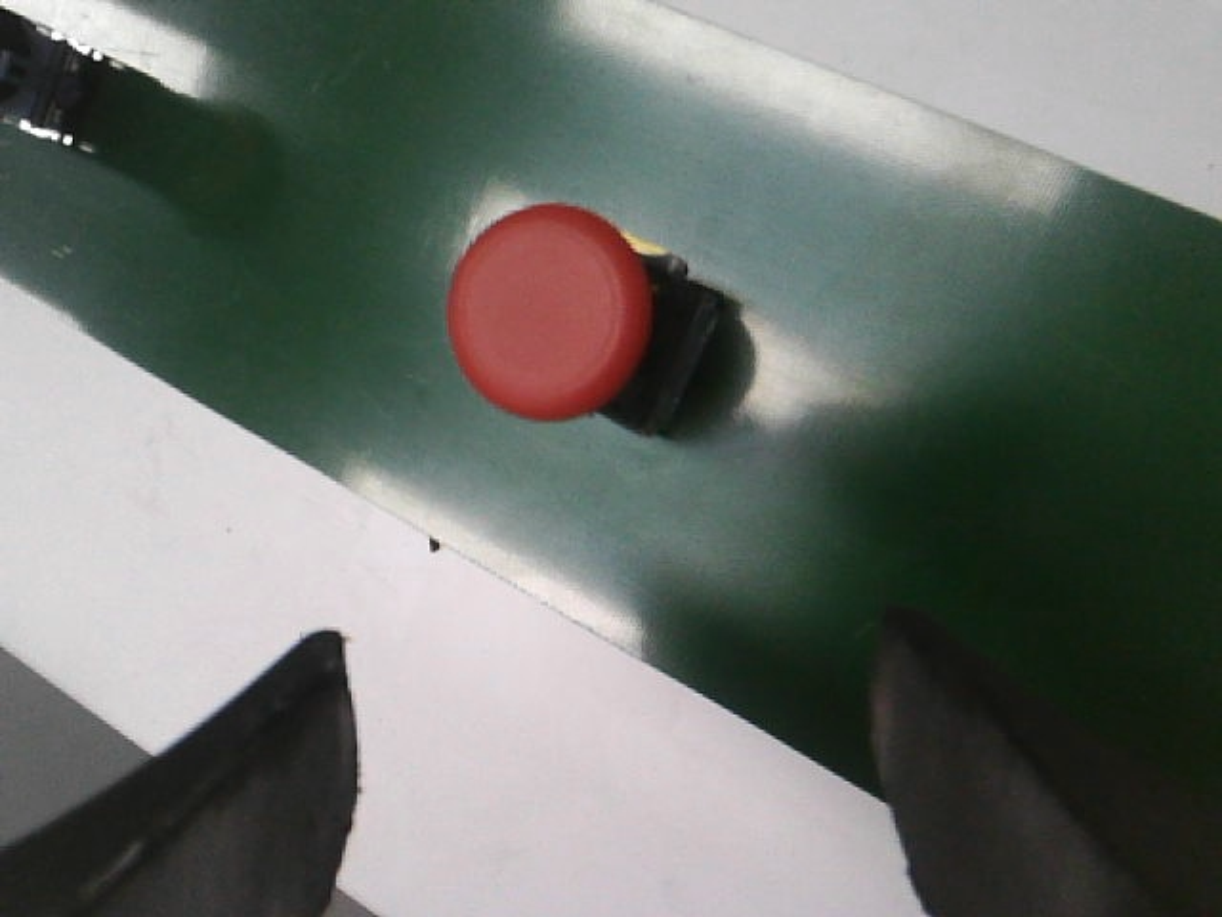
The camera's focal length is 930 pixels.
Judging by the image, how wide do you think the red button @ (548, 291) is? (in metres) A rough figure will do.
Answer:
0.04 metres
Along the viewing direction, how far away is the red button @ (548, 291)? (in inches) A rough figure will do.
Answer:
7 inches
